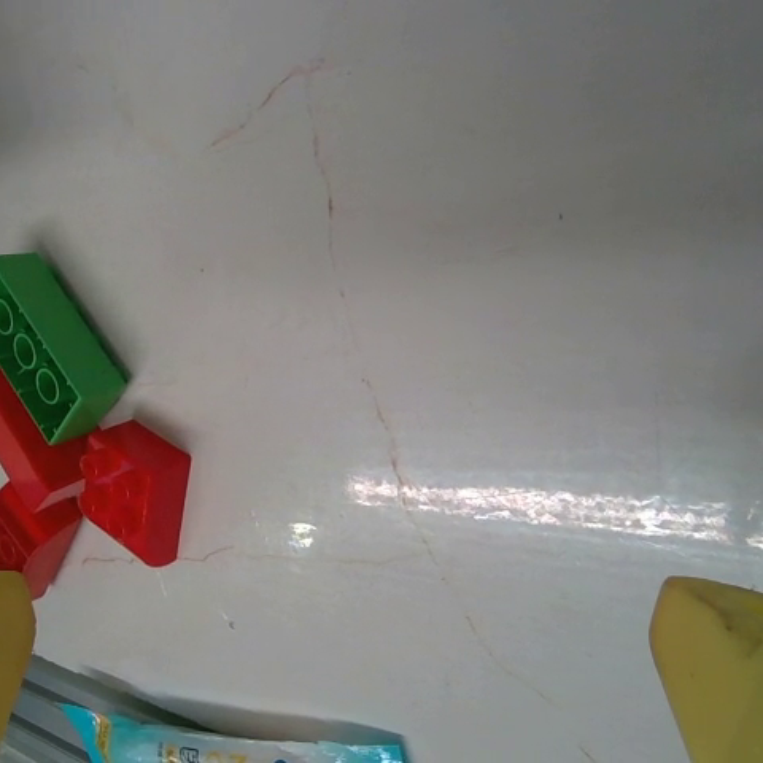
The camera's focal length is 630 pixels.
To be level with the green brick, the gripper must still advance 125mm.
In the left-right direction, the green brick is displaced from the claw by 96mm to the left.
